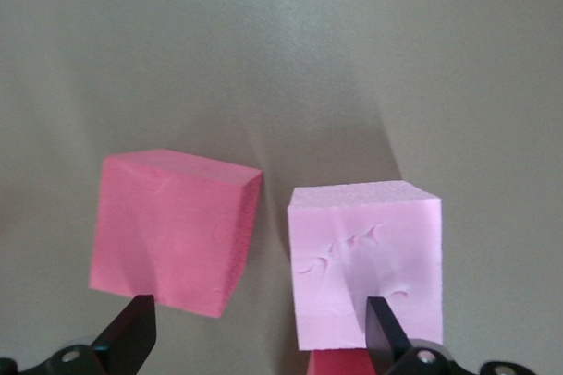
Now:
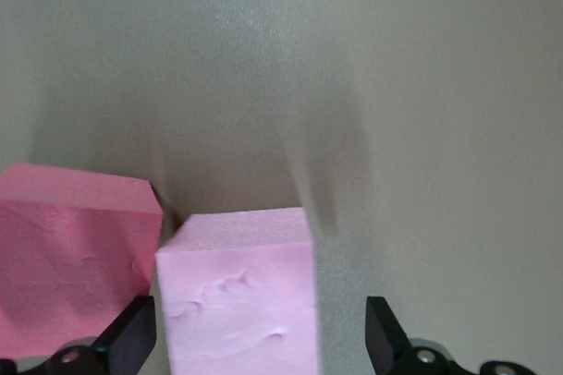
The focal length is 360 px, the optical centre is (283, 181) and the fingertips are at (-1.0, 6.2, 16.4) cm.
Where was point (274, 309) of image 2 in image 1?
[400, 266]
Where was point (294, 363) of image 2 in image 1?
[418, 321]
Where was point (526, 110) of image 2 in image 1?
out of view
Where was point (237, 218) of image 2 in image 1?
[342, 188]
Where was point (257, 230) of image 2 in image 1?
[373, 194]
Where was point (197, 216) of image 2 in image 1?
[300, 188]
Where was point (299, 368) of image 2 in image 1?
[424, 326]
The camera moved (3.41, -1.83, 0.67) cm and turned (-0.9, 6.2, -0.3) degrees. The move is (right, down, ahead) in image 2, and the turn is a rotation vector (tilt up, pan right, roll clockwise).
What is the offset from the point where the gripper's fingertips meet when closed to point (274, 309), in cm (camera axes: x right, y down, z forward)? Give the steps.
In image 1: (400, 266)
Lens distortion: small
Corrected for the turn = (400, 266) rotated by (0.9, -6.2, 0.3) degrees = (357, 258)
Shift in x = 357 − 274 = 83 px
Pixels from centre = 357 − 283 = 74 px
Depth = (focal length × move right − pixels from centre × move ahead) / shift = (360 × 3.41 − 74 × 0.67) / 83 = (1227.6 − 49.58) / 83 = 1178.02 / 83 = 14.2 cm
Right of the camera = (x − centre x) × depth / focal length = (274 − 283) × 14.2 / 360 = -0.4 cm
Down from the camera = (y − centre y) × depth / focal length = (309 − 181) × 14.2 / 360 = 5.0 cm
From the fingertips = (right, down, depth) − fingertips = (-0.4, 5.0, 14.2) − (-1.0, 6.2, 16.4) = (0.6, -1.2, -2.2) cm
Between the fingers? maybe
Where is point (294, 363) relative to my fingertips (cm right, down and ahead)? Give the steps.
In image 1: (418, 321)
Lens distortion: small
Corrected for the turn = (418, 321) rotated by (0.9, -6.2, 0.3) degrees = (374, 311)
Shift in x = 374 − 294 = 80 px
Pixels from centre = 374 − 283 = 91 px
Depth = (focal length × move right − pixels from centre × move ahead) / shift = (360 × 3.41 − 91 × 0.67) / 80 = (1227.6 − 60.97) / 80 = 1166.63 / 80 = 14.6 cm
Right of the camera = (x − centre x) × depth / focal length = (294 − 283) × 14.6 / 360 = 0.4 cm
Down from the camera = (y − centre y) × depth / focal length = (363 − 181) × 14.6 / 360 = 7.4 cm
From the fingertips = (right, down, depth) − fingertips = (0.4, 7.4, 14.6) − (-1.0, 6.2, 16.4) = (1.4, 1.2, -1.8) cm
Between the fingers? maybe
